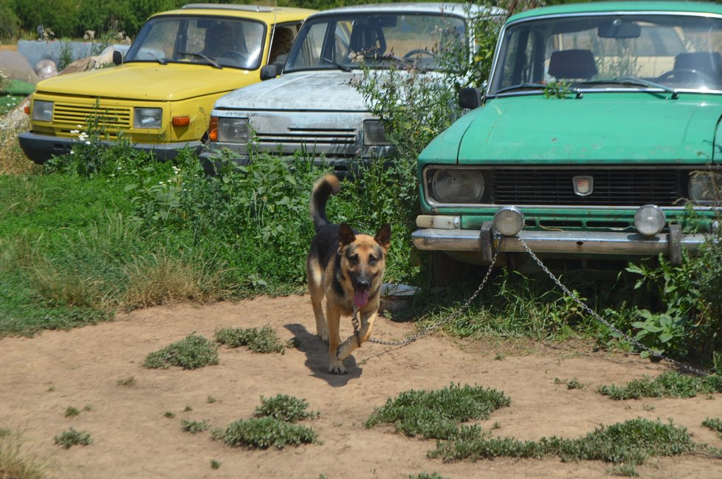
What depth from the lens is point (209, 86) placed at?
19.8 meters

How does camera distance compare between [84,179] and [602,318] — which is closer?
[602,318]

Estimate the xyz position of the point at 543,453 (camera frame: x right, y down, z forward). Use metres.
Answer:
(0.81, 0.95, 7.97)

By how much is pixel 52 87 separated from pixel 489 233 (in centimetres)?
1059

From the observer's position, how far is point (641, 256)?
35.9ft

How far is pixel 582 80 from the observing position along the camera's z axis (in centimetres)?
1308

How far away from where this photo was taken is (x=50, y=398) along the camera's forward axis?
9.52 metres

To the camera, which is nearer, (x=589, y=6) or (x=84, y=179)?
(x=589, y=6)

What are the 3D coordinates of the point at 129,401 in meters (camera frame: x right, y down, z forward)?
(-1.23, 0.86, 9.53)

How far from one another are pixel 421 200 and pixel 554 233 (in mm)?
1115

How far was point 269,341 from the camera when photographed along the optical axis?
11766 millimetres

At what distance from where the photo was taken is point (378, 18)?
1858 centimetres

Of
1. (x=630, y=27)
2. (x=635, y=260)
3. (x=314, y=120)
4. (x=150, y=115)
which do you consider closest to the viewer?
(x=635, y=260)

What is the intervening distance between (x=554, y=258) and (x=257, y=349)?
2004mm

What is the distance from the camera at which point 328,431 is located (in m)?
8.87

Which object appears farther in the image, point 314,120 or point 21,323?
point 314,120

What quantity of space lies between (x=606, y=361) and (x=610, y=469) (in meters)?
3.24

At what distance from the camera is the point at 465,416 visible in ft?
29.7

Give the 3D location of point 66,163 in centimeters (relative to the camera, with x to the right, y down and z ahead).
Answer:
(-330, -85, 2014)

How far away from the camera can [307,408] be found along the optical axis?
9.46 m

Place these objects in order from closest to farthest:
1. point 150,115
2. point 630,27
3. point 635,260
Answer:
point 635,260 < point 630,27 < point 150,115

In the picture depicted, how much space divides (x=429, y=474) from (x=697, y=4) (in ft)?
22.0

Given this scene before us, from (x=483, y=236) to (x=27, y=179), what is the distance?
32.3 feet
